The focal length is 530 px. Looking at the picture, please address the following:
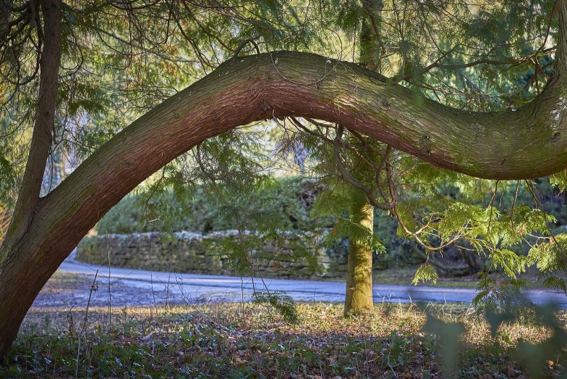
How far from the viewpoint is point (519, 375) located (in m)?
4.33

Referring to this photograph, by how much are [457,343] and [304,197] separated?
1504 cm

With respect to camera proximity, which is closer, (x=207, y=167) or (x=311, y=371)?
(x=311, y=371)

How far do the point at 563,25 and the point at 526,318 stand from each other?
2.22 m

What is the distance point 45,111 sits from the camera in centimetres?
456

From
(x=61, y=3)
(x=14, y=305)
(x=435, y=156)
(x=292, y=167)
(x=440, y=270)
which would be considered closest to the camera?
(x=435, y=156)

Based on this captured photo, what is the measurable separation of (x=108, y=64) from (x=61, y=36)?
1.18m

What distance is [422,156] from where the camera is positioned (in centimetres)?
336

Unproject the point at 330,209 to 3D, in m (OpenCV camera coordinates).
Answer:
(0.57, 0.24, 6.36)

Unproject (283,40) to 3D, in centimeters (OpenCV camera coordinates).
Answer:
(0, -135, 483)

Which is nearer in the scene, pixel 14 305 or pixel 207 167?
pixel 14 305

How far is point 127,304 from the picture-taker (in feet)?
33.1

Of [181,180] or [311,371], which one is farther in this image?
[181,180]

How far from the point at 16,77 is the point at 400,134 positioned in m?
4.97

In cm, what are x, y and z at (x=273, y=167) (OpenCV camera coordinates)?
(-12, -27, 633)

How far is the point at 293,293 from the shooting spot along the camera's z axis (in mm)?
11251

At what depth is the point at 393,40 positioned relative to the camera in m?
5.04

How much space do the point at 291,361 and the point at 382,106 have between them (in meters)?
2.58

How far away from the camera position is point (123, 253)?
2043 cm

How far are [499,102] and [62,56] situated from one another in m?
4.77

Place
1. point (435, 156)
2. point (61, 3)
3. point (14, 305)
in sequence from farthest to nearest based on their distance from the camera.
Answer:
point (61, 3) → point (14, 305) → point (435, 156)

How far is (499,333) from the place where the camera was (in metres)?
1.46

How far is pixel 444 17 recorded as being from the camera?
487 centimetres
